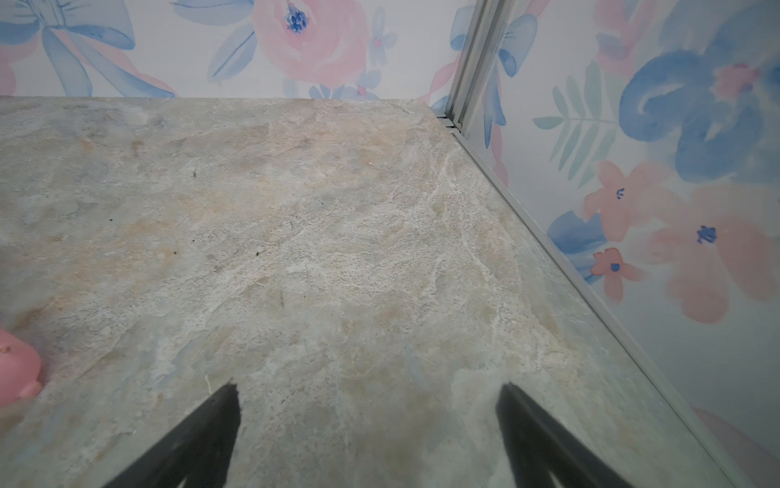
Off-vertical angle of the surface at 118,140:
90 degrees
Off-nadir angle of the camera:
43 degrees
